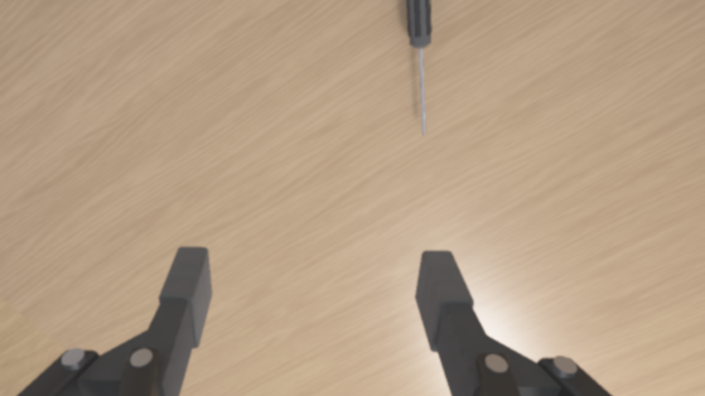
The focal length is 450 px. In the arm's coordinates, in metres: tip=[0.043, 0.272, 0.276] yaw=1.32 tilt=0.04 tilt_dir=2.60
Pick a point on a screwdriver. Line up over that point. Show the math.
Screwdriver: pixel (419, 17)
Going straight down, the gripper lands at: (305, 68)
Error right in the picture ≈ 0.088 m
Error up in the picture ≈ 0.045 m
Picture right, in the arm's axes = (cos(yaw), sin(yaw)) = (cos(1.32), sin(1.32)) = (0.248, 0.969)
Picture up, in the arm's axes = (-sin(yaw), cos(yaw)) = (-0.969, 0.248)
Move = error right × picture right + error up × picture up = 0.088 × (0.248, 0.969) + 0.045 × (-0.969, 0.248) = (-0.022, 0.096) m
New position = tip + move = (0.043, 0.272) + (-0.022, 0.096) = (0.021, 0.368) m
Distance to move = √((-0.022)² + 0.096²) = 0.098 m
Already lined up (within 0.02 m)? 0.098 ≥ 0.02, so no
